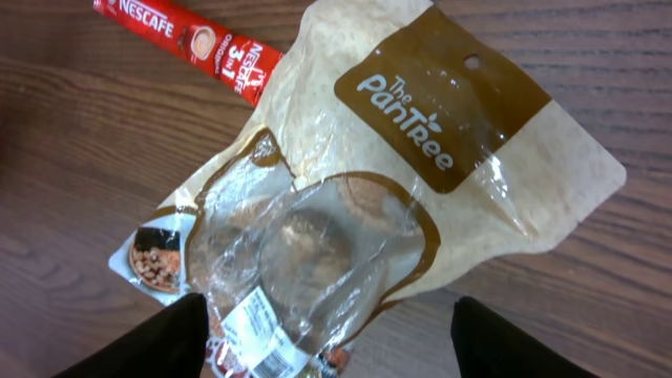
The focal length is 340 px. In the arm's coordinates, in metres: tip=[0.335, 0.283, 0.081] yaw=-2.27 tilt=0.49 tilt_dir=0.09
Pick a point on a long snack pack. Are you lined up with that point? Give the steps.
Long snack pack: pixel (410, 168)
Where the gripper would land: (383, 252)
Gap right in the image ≈ 0.013 m
Gap up in the image ≈ 0.038 m
Image right, in the arm's axes = (cos(yaw), sin(yaw)) = (cos(-2.27), sin(-2.27)) = (-0.644, -0.765)
Image up, in the arm's axes = (-sin(yaw), cos(yaw)) = (0.765, -0.644)
Move = gap right × image right + gap up × image up = 0.013 × (-0.644, -0.765) + 0.038 × (0.765, -0.644) = (0.021, -0.034) m
New position = tip + move = (0.335, 0.283) + (0.021, -0.034) = (0.356, 0.249) m
Length of the move = √(0.021² + (-0.034)²) = 0.040 m
Lined up (within 0.02 m)? 0.040 ≥ 0.02, so no
